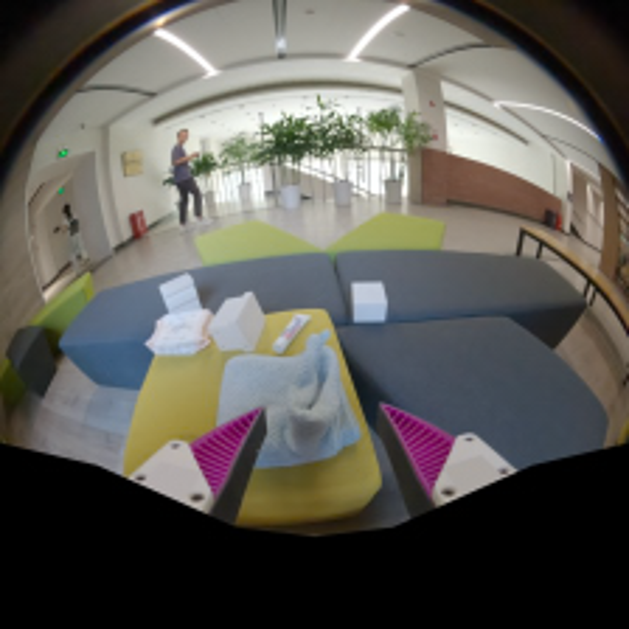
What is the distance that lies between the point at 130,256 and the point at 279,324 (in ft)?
13.158

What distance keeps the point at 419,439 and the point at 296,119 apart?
14.262ft

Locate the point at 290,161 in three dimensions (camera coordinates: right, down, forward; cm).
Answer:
(-40.3, -253.5, 350.7)

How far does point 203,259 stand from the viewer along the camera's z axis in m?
1.091

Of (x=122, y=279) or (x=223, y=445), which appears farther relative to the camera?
(x=122, y=279)

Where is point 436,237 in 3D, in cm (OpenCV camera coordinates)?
(64.8, -40.8, 114.9)

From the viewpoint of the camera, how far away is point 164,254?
277.5 centimetres

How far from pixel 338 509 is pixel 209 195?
6.411m

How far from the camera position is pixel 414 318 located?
60.3 cm

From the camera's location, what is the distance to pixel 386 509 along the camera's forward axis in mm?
348

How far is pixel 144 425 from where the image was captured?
32.9cm

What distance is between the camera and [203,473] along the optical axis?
75 millimetres

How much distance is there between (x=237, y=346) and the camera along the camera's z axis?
18.19 inches

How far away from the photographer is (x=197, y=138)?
198.44 inches

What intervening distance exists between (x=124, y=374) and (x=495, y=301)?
1411 millimetres

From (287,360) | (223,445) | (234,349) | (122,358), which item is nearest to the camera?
(223,445)

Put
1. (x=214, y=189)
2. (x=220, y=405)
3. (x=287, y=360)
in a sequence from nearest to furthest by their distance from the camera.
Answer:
(x=220, y=405)
(x=287, y=360)
(x=214, y=189)

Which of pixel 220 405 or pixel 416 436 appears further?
pixel 220 405

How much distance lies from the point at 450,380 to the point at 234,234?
133.3cm

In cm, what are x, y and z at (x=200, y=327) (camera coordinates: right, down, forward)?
(-24.3, 2.8, 48.5)

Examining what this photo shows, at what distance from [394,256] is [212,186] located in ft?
20.899

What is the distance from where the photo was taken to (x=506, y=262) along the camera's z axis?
857mm
